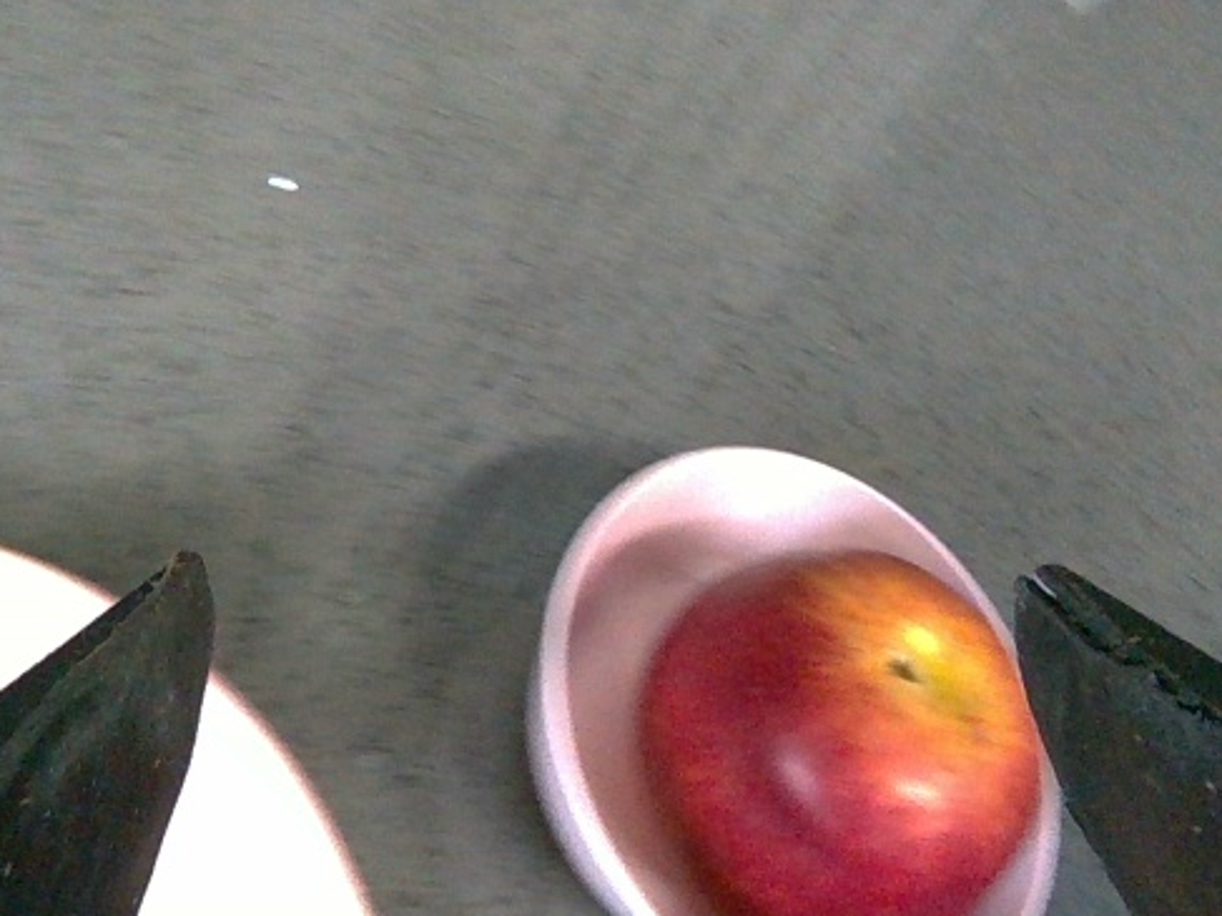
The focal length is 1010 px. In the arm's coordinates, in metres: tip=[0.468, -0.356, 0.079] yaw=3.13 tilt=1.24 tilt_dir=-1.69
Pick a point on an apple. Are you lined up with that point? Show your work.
Apple: at (834, 721)
Where the gripper would land if lowered straight down: (364, 864)
Offset right in the picture ~ 0.083 m
Offset up in the picture ~ 0.026 m
Picture right, in the arm's axes = (cos(yaw), sin(yaw)) = (cos(3.13), sin(3.13)) = (-1.000, 0.012)
Picture up, in the arm's axes = (-sin(yaw), cos(yaw)) = (-0.012, -1.000)
Move = offset right * picture right + offset up * picture up = 0.083 * (-1.000, 0.012) + 0.026 * (-0.012, -1.000) = (-0.083, -0.025) m
Target = tip + move = (0.468, -0.356) + (-0.083, -0.025) = (0.385, -0.381) m
Distance to move = sqrt((-0.083)**2 + (-0.025)**2) = 0.087 m
Lined up (within 0.02 m)? 0.087 >= 0.02, so no
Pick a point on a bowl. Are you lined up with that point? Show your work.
Bowl: at (718, 510)
Where the gripper would land if lowered straight down: (364, 864)
Offset right in the picture ~ 0.077 m
Offset up in the picture ~ 0.086 m
Picture right, in the arm's axes = (cos(yaw), sin(yaw)) = (cos(3.13), sin(3.13)) = (-1.000, 0.012)
Picture up, in the arm's axes = (-sin(yaw), cos(yaw)) = (-0.012, -1.000)
Move = offset right * picture right + offset up * picture up = 0.077 * (-1.000, 0.012) + 0.086 * (-0.012, -1.000) = (-0.078, -0.085) m
Target = tip + move = (0.468, -0.356) + (-0.078, -0.085) = (0.390, -0.441) m
Distance to move = sqrt((-0.078)**2 + (-0.085)**2) = 0.115 m
Lined up (within 0.02 m)? 0.115 >= 0.02, so no
